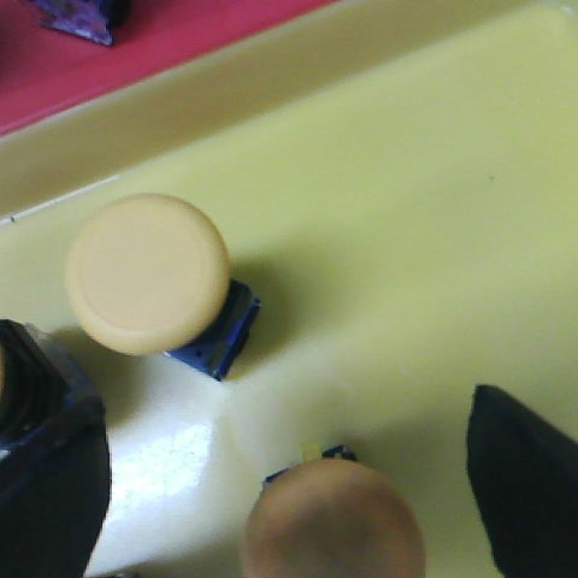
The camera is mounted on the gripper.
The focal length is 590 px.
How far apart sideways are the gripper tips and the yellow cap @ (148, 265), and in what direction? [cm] left 3.4 centimeters
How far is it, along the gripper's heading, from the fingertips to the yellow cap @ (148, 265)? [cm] 3.0 centimeters
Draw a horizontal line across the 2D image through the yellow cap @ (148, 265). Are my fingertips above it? no
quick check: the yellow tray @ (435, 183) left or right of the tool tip right
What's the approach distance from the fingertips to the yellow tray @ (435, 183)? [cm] 12.1 centimeters
